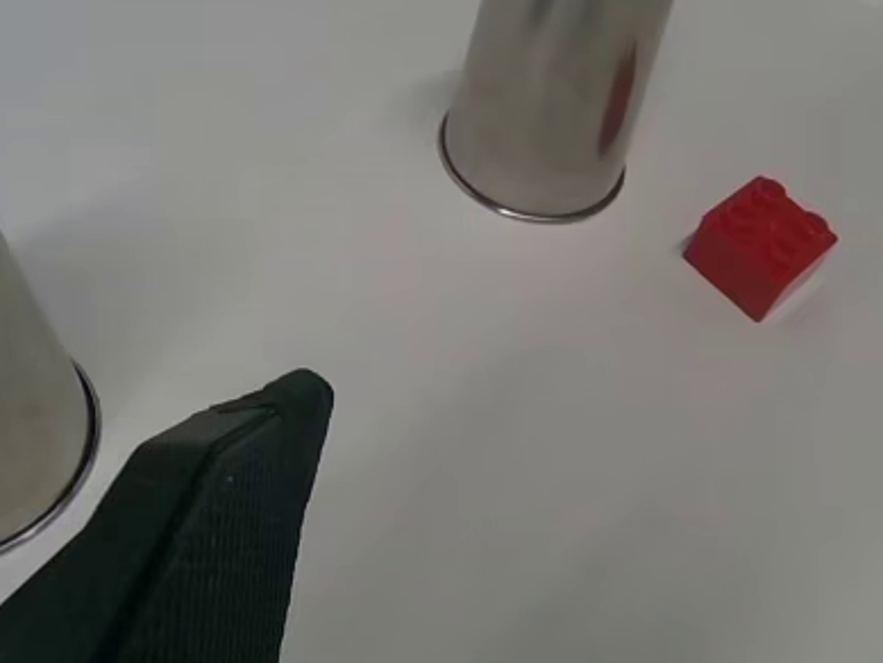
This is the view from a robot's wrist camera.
To grasp the block, the gripper must open about 3.5 cm.
From the viewpoint of this photo, the block is 26.1 cm away.
